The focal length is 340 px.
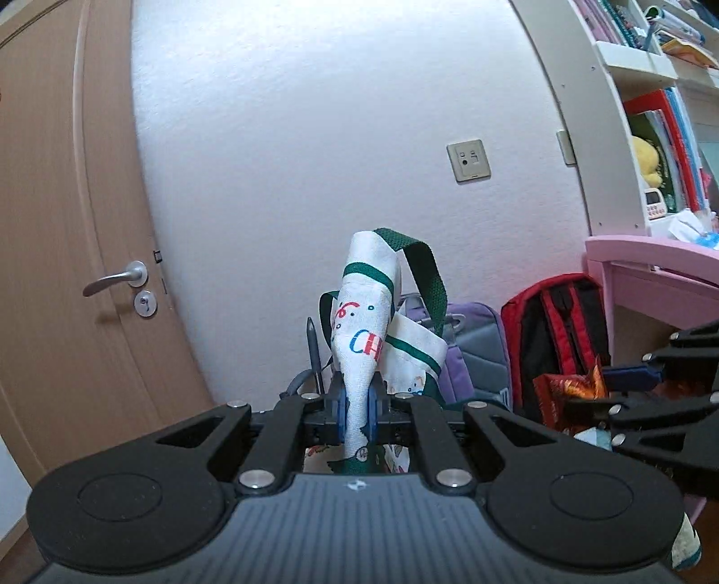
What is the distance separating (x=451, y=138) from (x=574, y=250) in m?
0.399

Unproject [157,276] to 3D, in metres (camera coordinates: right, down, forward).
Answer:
(-0.408, -0.051, 0.607)

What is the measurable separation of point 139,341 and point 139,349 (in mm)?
18

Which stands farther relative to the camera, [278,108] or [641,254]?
[278,108]

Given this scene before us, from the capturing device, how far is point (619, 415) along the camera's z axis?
0.403 ft

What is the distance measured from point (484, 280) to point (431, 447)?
27.44 inches

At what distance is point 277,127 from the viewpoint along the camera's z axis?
644 mm

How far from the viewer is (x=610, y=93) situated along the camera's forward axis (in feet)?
1.378

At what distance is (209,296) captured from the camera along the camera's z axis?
0.713m

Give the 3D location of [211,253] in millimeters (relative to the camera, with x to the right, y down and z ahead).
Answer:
(-319, -104, 694)

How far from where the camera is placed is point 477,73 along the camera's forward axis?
2.009ft

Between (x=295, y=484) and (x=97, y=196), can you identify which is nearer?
(x=295, y=484)

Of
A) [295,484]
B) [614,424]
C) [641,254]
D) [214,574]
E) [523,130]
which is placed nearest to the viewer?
[214,574]

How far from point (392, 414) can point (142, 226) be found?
0.695 meters

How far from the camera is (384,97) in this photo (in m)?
0.632

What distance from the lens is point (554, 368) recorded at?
24.99 inches

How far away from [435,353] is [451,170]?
22.11 inches

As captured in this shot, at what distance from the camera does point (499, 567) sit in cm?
3.5

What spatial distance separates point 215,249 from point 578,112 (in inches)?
34.59

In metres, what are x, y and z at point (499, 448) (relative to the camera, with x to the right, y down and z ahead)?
(0.033, 0.034, 0.067)

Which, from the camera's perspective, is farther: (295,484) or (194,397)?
(194,397)

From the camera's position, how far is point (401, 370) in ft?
0.647

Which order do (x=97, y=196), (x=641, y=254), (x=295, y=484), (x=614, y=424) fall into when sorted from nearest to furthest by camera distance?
(x=295, y=484) < (x=614, y=424) < (x=641, y=254) < (x=97, y=196)
